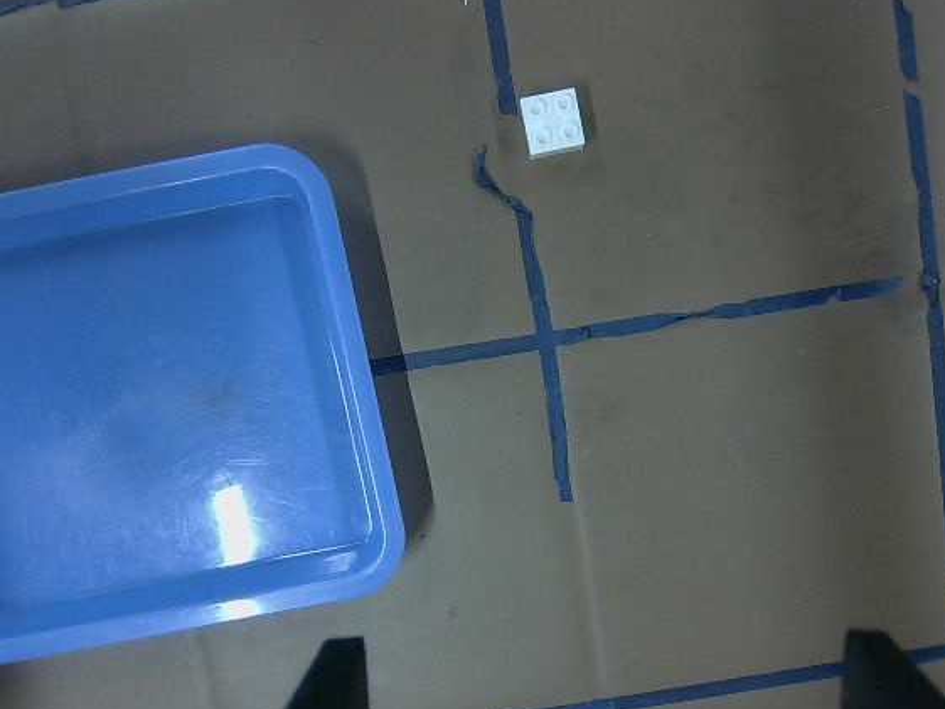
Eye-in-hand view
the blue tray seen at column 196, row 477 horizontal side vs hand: left
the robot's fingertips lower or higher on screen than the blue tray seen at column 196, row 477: lower
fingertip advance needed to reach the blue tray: 313 millimeters
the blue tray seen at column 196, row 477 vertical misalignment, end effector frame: down by 43 millimeters
